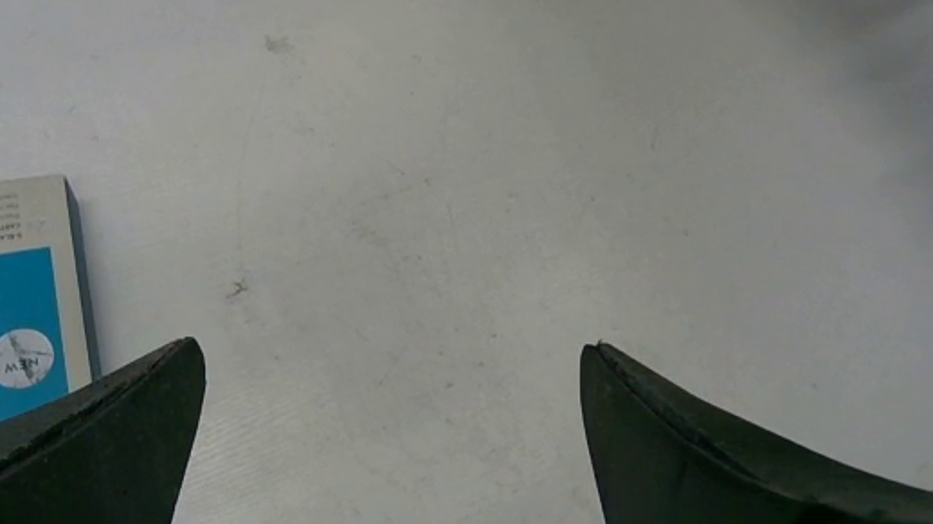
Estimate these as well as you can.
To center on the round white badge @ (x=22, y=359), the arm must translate left.
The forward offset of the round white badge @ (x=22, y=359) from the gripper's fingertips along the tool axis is 0.09 meters.
